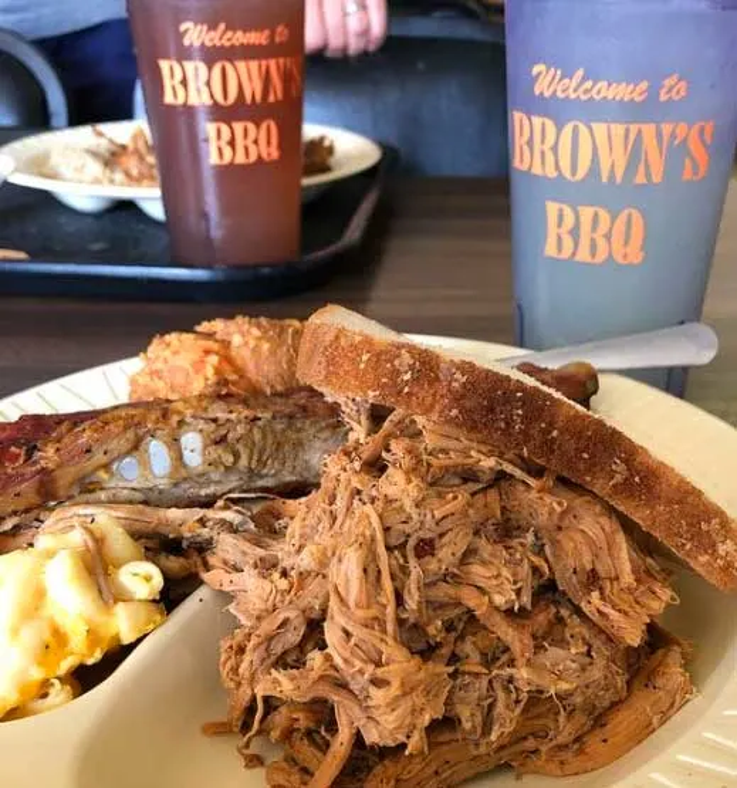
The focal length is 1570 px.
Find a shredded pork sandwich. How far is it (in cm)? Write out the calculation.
Pixel: (443, 621)
Edges: (209, 582), (682, 650)
Apparent size = √((682 − 209)² + (650 − 582)²) = 478 px
Physical size ≈ 11.5 cm
Distance from the camera = focal length × physical size / apparent size = 1570 × 11.5 / 478 = 37.8 cm
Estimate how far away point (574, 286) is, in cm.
52.1
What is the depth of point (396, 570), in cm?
36.8
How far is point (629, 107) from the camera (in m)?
0.481
